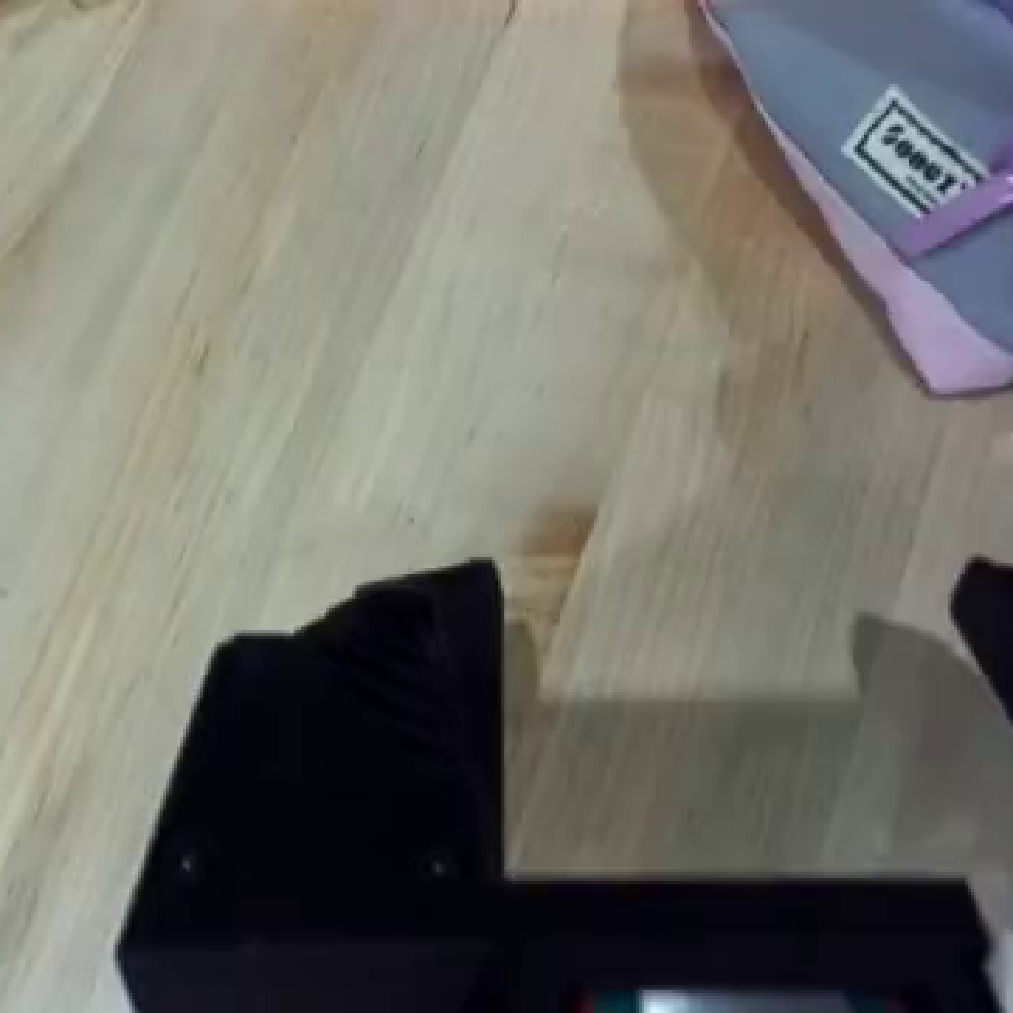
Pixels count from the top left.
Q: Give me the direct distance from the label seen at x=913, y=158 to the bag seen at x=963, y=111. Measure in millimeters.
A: around 18 millimeters
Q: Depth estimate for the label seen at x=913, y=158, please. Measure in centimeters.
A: around 27.6 centimeters
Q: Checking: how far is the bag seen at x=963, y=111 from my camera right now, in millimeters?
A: around 260 millimeters
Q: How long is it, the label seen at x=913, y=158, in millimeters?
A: around 32 millimeters
